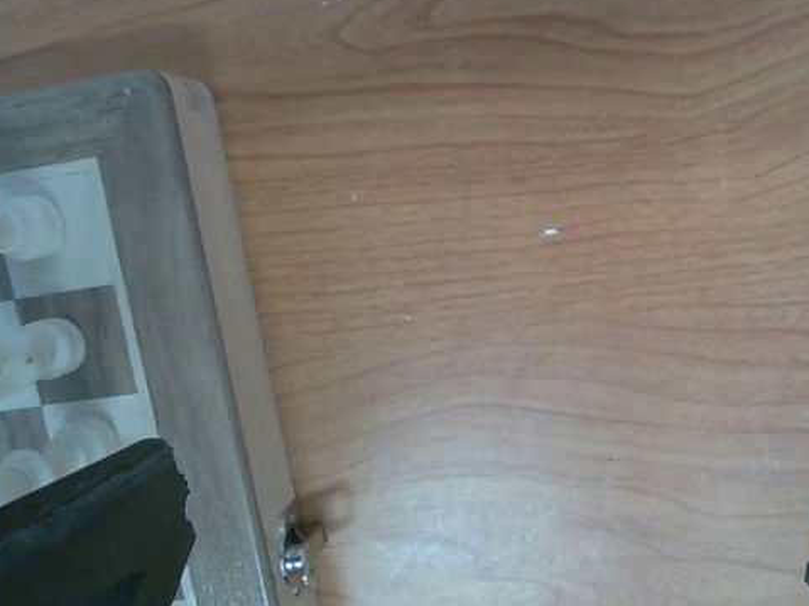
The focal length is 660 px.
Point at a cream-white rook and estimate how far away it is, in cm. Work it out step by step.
Pixel: (22, 228)
Edge pixels: (8, 200), (11, 257)
Apparent span = √((11 - 8)² + (257 - 200)²) = 57 px
Real span ≈ 1.5 cm
Depth = focal length × real span / apparent span = 660 × 1.5 / 57 = 17.4 cm
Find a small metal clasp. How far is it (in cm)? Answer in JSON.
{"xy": [293, 537], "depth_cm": 19.6}
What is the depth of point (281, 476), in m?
0.198
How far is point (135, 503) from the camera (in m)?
0.081
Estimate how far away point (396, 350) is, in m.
0.196
